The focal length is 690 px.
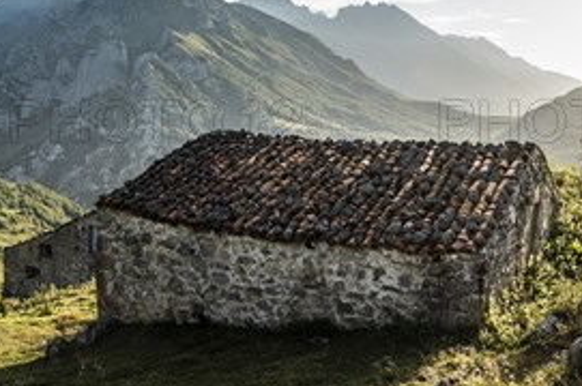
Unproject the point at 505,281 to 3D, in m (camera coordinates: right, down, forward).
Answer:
(4.90, 2.06, 16.52)

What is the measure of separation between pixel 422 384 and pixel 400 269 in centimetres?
365

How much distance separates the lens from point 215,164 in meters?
20.2

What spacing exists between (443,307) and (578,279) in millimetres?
3332

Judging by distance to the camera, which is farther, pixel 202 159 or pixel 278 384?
pixel 202 159

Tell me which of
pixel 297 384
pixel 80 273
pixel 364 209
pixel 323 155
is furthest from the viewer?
pixel 80 273

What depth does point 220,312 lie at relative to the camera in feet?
55.6

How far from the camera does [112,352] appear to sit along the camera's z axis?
16604 millimetres

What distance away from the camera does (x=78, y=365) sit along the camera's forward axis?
625 inches

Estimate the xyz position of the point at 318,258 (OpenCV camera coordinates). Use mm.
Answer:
(593, 1504, 15888)

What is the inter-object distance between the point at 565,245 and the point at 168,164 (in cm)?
1143

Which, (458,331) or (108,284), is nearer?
(458,331)

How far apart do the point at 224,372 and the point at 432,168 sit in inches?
314

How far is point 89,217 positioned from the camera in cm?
3403

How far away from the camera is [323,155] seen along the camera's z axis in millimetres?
20162

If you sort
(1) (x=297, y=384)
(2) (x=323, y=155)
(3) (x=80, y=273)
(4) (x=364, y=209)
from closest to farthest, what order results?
(1) (x=297, y=384)
(4) (x=364, y=209)
(2) (x=323, y=155)
(3) (x=80, y=273)

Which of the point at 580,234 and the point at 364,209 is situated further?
the point at 580,234

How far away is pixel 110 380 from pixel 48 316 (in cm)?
969

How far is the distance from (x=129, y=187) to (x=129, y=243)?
1.66 meters

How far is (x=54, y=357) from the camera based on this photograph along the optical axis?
17305mm

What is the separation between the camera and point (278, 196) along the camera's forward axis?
1785 cm

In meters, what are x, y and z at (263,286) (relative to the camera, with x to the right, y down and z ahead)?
(-0.71, 2.23, 16.37)

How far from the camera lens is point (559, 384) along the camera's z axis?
10.5 m
